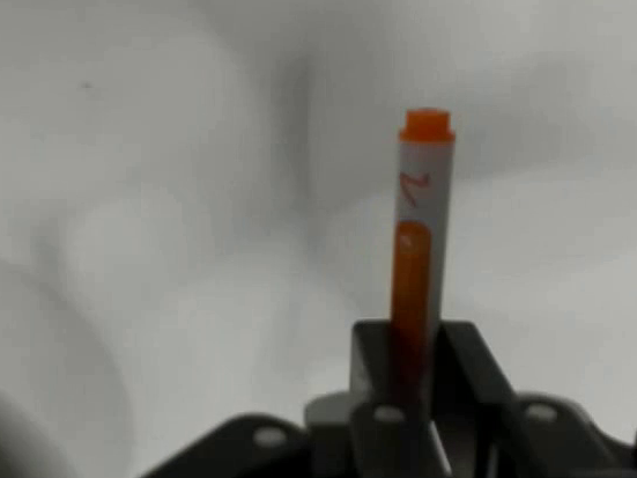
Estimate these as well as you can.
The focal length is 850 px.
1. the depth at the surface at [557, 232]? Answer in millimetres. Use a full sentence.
In this image, the depth of the surface at [557, 232] is roughly 273 millimetres.
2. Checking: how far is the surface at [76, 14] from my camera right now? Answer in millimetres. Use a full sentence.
From the viewpoint of this photo, the surface at [76, 14] is 247 millimetres away.
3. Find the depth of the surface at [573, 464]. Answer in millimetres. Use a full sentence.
By my estimate, the surface at [573, 464] is 115 millimetres from the camera.
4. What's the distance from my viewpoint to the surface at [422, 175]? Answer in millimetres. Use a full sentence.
Along the camera's viewing axis, the surface at [422, 175] is 156 millimetres out.
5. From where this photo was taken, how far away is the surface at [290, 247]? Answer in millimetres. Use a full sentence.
Looking through the camera, the surface at [290, 247] is about 276 millimetres away.
